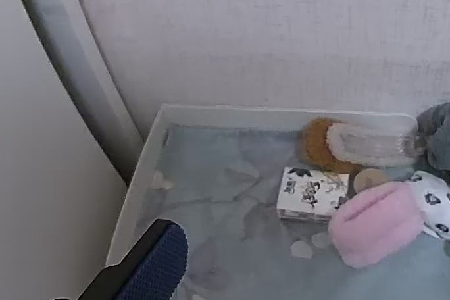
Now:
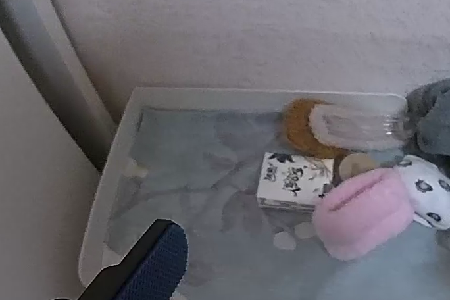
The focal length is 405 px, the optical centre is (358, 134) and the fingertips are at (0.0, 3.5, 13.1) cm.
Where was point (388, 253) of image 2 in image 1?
[398, 262]
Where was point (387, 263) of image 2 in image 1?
[396, 271]
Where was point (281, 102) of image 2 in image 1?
[301, 121]
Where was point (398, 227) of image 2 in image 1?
[407, 237]
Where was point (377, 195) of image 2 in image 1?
[389, 206]
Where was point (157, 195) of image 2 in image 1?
[181, 206]
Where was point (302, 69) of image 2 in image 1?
[320, 90]
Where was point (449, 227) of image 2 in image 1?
out of view
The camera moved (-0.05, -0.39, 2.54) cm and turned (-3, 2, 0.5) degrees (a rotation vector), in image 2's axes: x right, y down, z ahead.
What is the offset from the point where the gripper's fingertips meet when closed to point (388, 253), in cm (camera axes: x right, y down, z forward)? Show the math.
In image 1: (398, 262)
Lens distortion: too large to triangulate
Depth by eye: about 32.7 cm
Right of the camera: about 2.5 cm
Down from the camera: about 9.9 cm
From the fingertips = (right, down, depth) - fingertips = (2.5, 9.9, 32.7) - (0.0, 3.5, 13.1) = (2.5, 6.4, 19.6) cm
Between the fingers? no
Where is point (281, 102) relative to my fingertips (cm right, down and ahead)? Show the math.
In image 1: (301, 121)
Lens distortion: small
With the camera's turn undone = (301, 121) rotated by (3, -2, -0.5) degrees = (286, 100)
Disparity in x = 286 - 281 = 5 px, too small to triangulate
Depth by eye: about 35.0 cm
Right of the camera = (x - centre x) * depth / focal length = (281 - 358) * 35.0 / 405 = -6.7 cm
Down from the camera = (y - centre y) * depth / focal length = (102 - 134) * 35.0 / 405 = -2.8 cm
From the fingertips = (right, down, depth) - fingertips = (-6.7, -2.8, 35.0) - (0.0, 3.5, 13.1) = (-6.7, -6.3, 21.9) cm
Between the fingers? no
